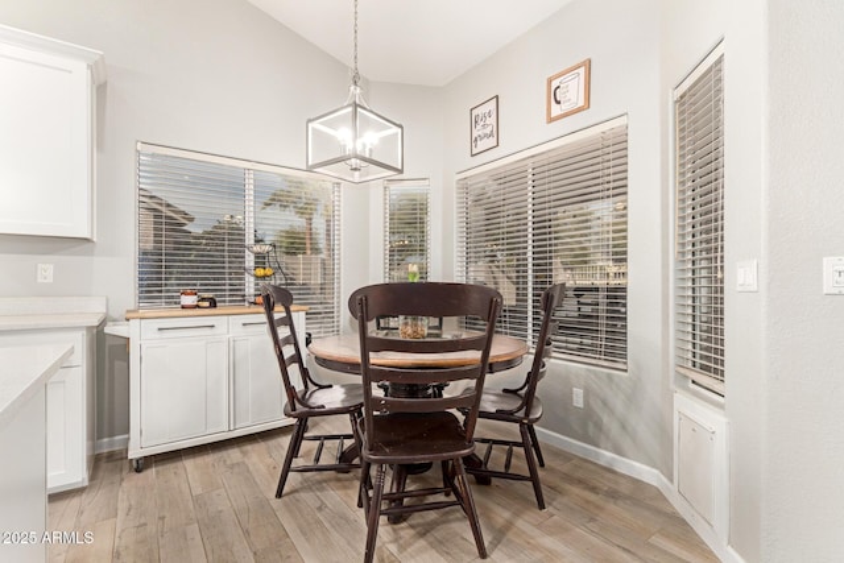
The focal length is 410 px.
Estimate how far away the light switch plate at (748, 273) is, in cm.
153.8
